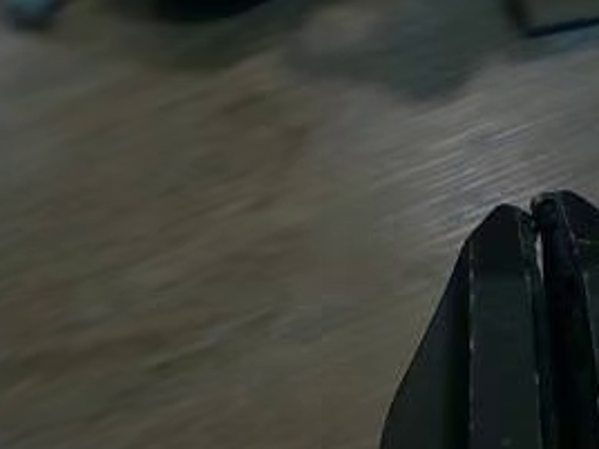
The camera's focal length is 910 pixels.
Tell me the distance from the viewpoint to pixel (x=191, y=412). Give it in millimeters. No need to be exact. 209 mm
Okay, pixel (x=347, y=432) versus pixel (x=421, y=380): which one's closer to the camera? Pixel (x=421, y=380)
What's the z-distance of pixel (x=488, y=65) from the camera (millimeters)? No need to be exact. 276 mm
